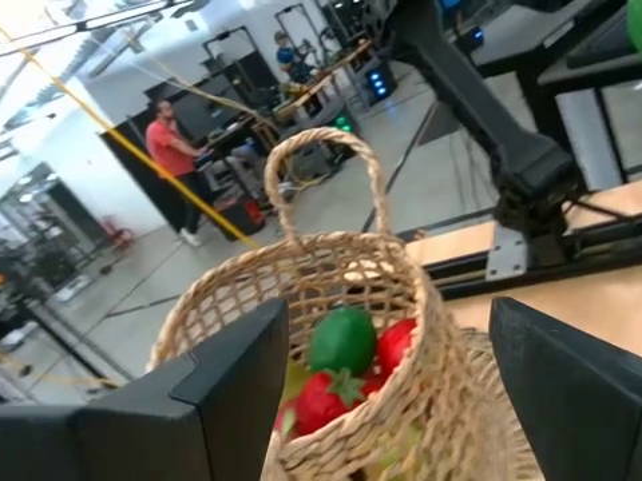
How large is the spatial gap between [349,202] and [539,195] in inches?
125.71

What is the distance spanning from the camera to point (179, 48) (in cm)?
495.0

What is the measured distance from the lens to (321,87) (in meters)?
4.989

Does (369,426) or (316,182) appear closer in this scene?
(369,426)

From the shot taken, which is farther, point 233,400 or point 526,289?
point 526,289

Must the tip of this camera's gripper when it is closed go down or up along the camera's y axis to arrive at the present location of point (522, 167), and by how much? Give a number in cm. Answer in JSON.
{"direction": "up", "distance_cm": 10.2}

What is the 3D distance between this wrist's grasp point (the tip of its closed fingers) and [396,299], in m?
0.342

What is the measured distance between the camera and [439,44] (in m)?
0.488

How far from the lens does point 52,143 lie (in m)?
4.837

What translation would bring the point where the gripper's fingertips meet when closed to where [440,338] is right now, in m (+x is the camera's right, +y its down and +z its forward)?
(0.071, 0.051, 0.201)

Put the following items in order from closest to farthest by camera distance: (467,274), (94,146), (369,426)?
(369,426) < (467,274) < (94,146)

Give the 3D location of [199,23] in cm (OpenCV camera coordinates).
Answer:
(-134.7, -243.8, 493.8)

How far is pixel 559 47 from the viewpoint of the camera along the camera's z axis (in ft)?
3.074

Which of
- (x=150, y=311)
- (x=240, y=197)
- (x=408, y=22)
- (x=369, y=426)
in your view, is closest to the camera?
(x=369, y=426)

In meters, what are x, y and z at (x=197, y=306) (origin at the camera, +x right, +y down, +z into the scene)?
(-0.123, 0.066, 0.440)

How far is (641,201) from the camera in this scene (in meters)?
0.525

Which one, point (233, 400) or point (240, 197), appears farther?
point (240, 197)

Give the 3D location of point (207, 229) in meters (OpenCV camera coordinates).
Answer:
(-1.341, -0.136, 5.278)

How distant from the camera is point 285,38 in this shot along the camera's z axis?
5.080 m

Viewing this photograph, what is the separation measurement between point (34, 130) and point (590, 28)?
5302mm

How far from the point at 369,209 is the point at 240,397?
10.729 ft

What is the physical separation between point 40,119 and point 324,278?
211.37 inches

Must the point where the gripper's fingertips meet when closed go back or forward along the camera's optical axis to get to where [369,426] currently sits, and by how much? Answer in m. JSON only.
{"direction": "forward", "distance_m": 0.139}

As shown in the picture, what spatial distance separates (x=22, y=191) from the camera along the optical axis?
4780 millimetres

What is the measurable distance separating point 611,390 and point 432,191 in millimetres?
3002

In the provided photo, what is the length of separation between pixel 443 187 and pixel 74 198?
4142mm

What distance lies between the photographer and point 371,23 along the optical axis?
50.5 centimetres
